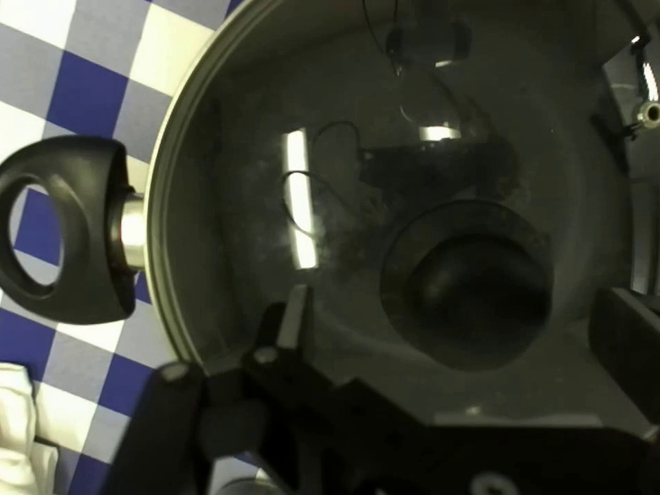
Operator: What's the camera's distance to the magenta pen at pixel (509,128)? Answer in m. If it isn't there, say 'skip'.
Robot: skip
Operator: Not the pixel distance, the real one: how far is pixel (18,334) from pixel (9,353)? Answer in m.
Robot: 0.016
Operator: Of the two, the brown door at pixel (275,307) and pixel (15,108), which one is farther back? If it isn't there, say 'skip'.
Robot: skip
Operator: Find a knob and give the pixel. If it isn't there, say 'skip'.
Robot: (482,295)
